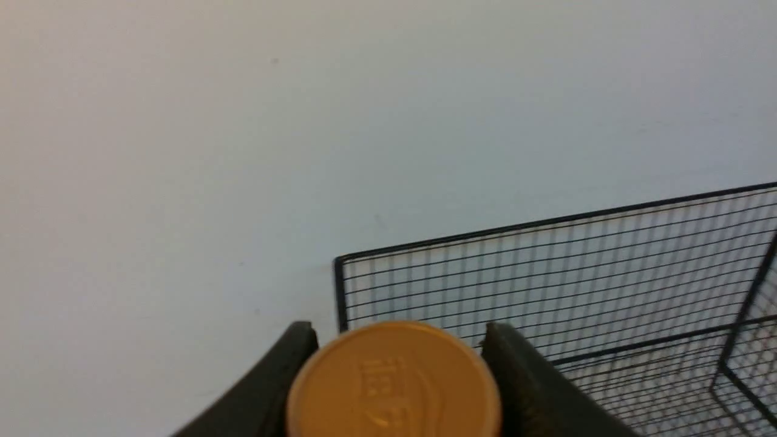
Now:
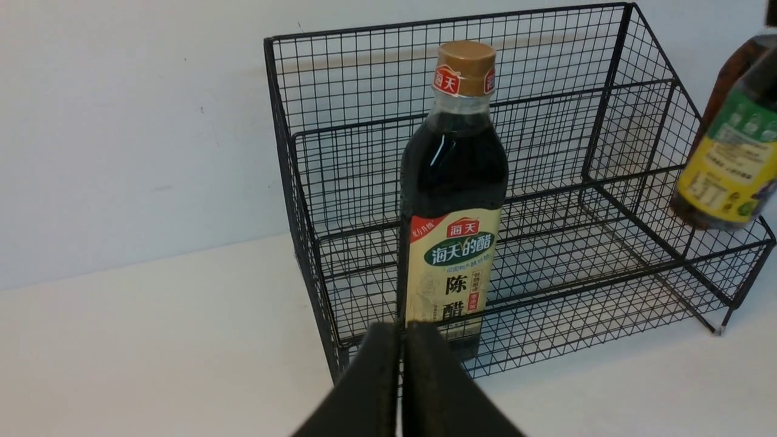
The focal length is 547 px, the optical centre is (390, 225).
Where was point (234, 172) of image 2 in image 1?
hidden
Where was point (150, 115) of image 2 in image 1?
[200, 340]
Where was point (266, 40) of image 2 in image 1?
[337, 259]
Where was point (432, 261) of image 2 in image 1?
out of view
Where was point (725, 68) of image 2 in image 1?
out of view
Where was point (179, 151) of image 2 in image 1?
[233, 372]
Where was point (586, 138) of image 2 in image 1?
[726, 329]
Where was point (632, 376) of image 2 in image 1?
out of view
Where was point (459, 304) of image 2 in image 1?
out of view
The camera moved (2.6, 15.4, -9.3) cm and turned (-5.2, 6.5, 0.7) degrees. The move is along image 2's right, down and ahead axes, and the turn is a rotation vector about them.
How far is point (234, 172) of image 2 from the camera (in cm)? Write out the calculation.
Same point in image 1: hidden, so can't triangulate
Depth by eye: about 56.7 cm
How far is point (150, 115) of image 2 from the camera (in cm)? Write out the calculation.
Same point in image 1: (200, 340)
Lens distortion: small
Without the rotation = (200, 340) rotated by (5.2, -6.5, -0.7) degrees = (132, 296)
Shift in y = 296 - 115 = 181 px
Pixels from centre = 296 - 225 = 71 px
Depth = (focal length * move down - pixels from centre * move ahead) / shift = (547 * 15.4 - 71 * (-9.3)) / 181 = (8423.8 - (-660.3)) / 181 = 9084.1 / 181 = 50.2 cm
